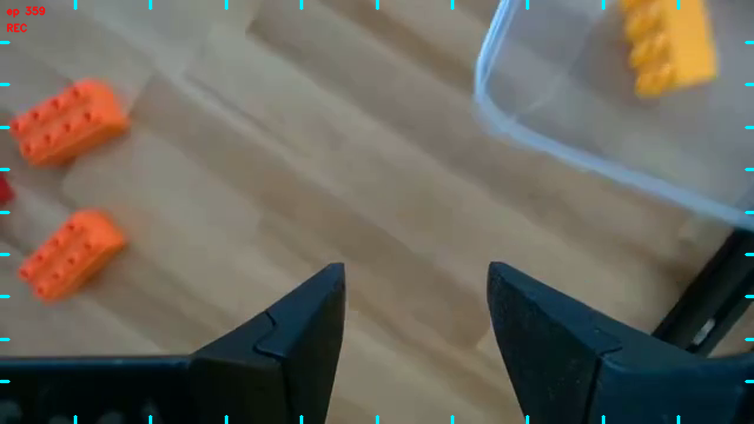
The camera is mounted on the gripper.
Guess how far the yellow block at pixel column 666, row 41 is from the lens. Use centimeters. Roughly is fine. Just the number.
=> 20
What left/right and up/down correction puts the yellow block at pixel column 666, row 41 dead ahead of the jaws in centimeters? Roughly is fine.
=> 14 to the right, 7 up
